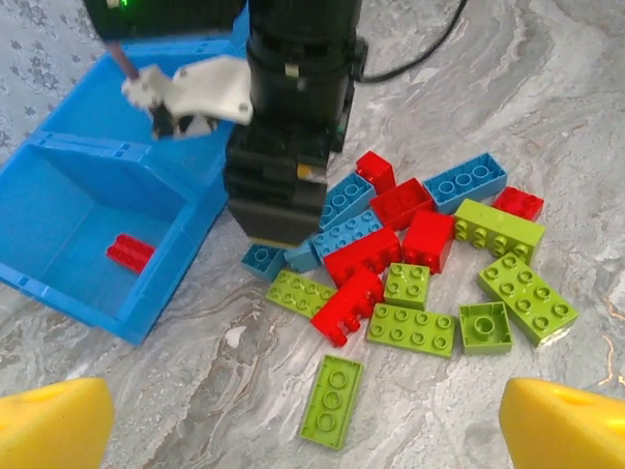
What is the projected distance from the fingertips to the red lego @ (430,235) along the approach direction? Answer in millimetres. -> 232 mm
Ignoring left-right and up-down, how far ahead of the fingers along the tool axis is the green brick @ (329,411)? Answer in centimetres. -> 15.2 cm
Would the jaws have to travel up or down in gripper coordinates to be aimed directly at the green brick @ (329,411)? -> Down
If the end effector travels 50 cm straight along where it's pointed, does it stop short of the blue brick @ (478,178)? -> No
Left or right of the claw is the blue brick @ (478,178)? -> Right
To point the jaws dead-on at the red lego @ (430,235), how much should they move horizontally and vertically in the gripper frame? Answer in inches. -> Right 4.0 in, down 2.3 in
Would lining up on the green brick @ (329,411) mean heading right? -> Yes
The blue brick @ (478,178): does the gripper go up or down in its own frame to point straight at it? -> Down
